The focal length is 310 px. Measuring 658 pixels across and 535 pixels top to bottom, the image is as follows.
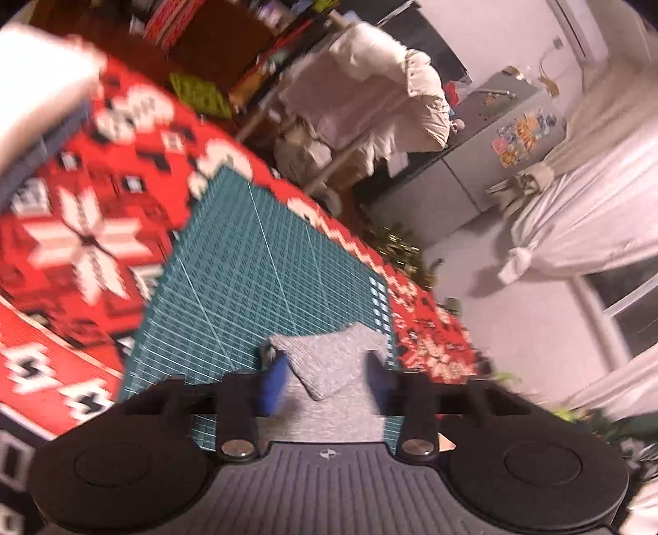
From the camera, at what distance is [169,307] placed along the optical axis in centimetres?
19.8

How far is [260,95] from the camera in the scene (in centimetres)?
138.6

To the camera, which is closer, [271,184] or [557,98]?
[271,184]

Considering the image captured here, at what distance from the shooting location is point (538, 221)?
1390 millimetres

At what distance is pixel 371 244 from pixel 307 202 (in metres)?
1.250

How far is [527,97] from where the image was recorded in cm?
119.0

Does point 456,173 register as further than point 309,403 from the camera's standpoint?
Yes

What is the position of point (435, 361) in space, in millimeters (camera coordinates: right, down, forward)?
(178, 123, 478)

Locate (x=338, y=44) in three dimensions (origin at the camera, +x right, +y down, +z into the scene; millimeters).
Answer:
(29, -701, 680)

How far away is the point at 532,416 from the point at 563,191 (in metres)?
1.898

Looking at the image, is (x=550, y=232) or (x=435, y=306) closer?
(x=435, y=306)

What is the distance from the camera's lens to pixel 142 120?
0.828 ft

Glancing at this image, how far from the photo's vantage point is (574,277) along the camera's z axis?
3.905 ft

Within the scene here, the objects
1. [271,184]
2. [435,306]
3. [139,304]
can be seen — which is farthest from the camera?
[435,306]

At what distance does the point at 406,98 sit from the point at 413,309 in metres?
0.707

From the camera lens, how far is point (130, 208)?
206 mm

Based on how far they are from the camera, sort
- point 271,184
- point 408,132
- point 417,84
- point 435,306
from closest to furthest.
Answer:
1. point 271,184
2. point 435,306
3. point 417,84
4. point 408,132

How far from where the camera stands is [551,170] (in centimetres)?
132.3

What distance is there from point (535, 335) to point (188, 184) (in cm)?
156.9

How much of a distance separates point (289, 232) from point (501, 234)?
5.740 ft

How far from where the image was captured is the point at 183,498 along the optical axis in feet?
0.133

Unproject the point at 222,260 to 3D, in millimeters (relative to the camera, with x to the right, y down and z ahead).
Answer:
(-93, -23, 257)

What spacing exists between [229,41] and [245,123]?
529 mm
